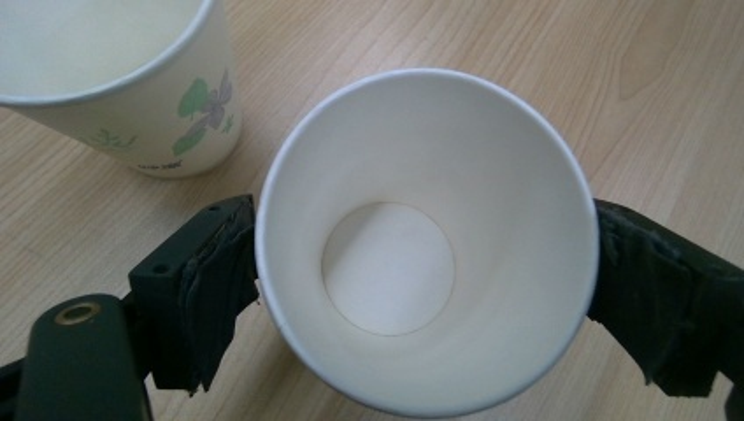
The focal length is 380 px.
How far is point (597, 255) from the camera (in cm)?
7.6
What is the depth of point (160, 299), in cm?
6.2
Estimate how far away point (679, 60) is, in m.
0.205
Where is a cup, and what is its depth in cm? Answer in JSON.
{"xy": [427, 246], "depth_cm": 13.3}
